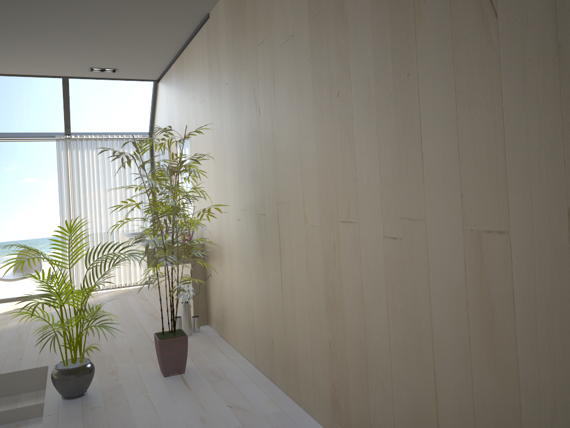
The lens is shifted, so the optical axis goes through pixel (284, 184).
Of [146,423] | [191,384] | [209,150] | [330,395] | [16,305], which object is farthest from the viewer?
[16,305]

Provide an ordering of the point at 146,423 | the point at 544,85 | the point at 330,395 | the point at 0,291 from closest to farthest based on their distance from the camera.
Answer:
the point at 544,85, the point at 330,395, the point at 146,423, the point at 0,291

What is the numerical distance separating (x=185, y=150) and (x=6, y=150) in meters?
12.6

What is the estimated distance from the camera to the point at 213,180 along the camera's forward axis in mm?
4271

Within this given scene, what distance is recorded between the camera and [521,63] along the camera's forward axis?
1.37 metres

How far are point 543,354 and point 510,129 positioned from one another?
631 mm

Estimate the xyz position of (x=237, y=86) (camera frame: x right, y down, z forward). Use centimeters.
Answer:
(-35, -71, 358)

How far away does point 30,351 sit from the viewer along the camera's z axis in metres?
4.13

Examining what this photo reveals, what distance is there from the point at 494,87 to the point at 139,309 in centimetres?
490

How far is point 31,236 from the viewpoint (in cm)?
1554

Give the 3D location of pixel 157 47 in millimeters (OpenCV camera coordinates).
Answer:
(-1299, -1394, 5009)

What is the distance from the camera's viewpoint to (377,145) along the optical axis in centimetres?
201

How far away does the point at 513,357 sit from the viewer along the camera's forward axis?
1.44 m

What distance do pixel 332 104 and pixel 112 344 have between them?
307cm

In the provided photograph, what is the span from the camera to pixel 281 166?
9.55 feet

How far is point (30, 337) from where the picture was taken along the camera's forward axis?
15.0ft

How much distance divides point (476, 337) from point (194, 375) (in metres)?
2.35

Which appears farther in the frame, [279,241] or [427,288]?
[279,241]

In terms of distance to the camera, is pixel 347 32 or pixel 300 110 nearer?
pixel 347 32

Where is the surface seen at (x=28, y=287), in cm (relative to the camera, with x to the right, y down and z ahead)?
(-804, 322, 1546)

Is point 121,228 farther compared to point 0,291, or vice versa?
point 0,291

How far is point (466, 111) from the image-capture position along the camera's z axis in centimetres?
156

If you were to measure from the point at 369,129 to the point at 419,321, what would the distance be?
0.79 m
